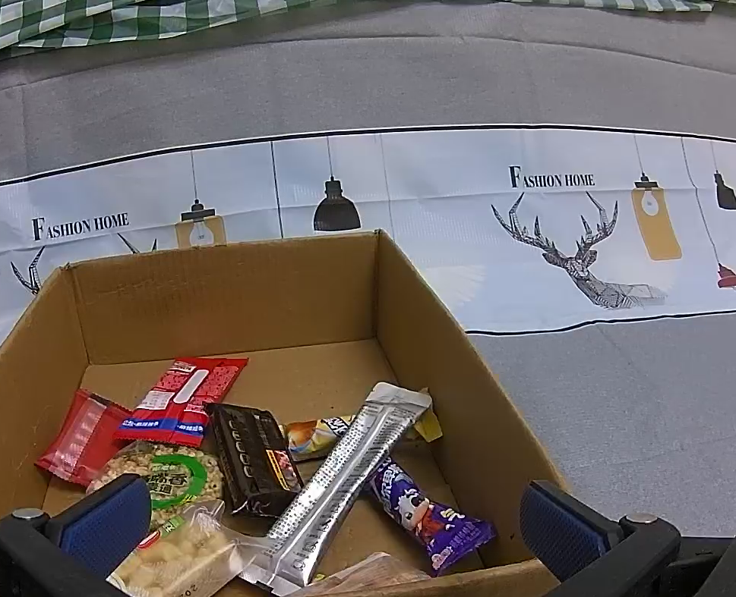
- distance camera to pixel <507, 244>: 28 inches
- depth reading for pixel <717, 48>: 31 inches
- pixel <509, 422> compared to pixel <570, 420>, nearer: pixel <509, 422>
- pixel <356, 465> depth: 12 inches
